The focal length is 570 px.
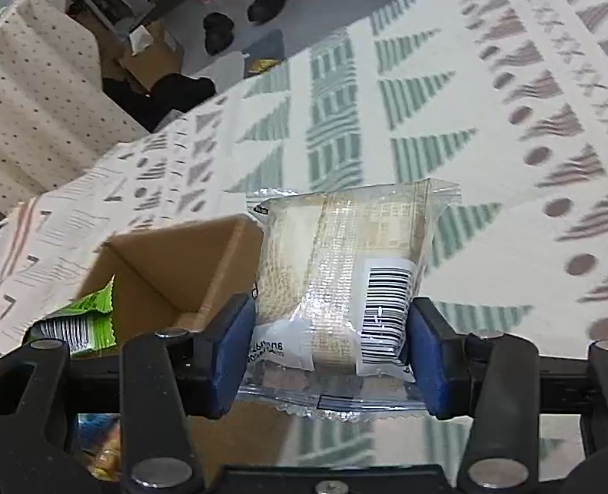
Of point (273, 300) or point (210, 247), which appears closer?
point (273, 300)

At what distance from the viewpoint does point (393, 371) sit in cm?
12.5

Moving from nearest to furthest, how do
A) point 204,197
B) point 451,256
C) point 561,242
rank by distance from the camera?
point 561,242, point 451,256, point 204,197

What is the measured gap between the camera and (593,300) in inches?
10.96

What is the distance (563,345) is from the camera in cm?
27.5

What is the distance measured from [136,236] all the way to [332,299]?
0.299 m

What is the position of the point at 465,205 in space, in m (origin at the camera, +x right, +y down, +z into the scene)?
(0.108, -0.027, 0.373)

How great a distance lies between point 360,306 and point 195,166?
0.540 meters

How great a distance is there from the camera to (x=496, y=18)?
46.5 centimetres

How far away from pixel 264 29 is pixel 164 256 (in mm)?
1725

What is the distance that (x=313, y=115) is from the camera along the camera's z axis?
563 mm

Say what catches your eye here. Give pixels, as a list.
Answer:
- clear-wrapped pastry [350, 271]

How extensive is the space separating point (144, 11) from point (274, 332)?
11.173 feet

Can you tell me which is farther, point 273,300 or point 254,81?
point 254,81

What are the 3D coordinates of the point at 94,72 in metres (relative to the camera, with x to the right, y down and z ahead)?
(-0.432, -0.345, 1.078)

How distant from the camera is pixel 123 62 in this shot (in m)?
2.094

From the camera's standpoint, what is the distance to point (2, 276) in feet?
2.568

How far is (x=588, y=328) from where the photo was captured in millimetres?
271
